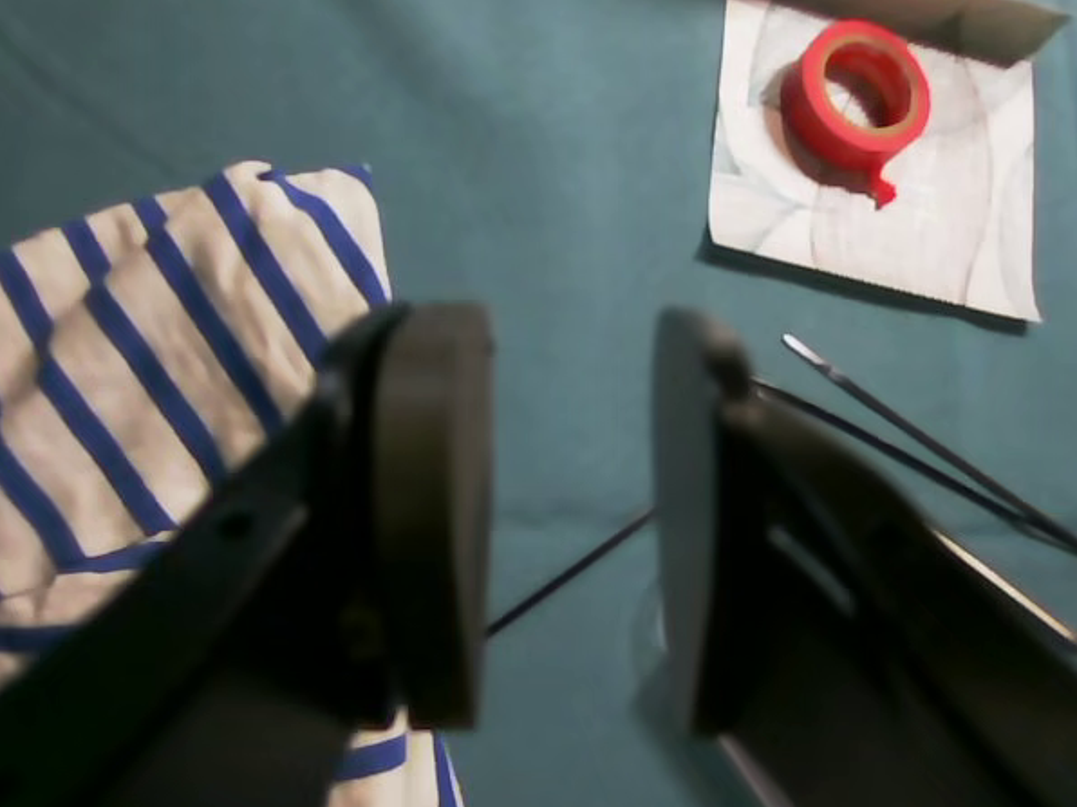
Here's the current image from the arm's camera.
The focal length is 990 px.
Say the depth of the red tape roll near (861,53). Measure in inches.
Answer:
Approximately 13.0 in.
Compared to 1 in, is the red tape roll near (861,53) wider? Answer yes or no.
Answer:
Yes.
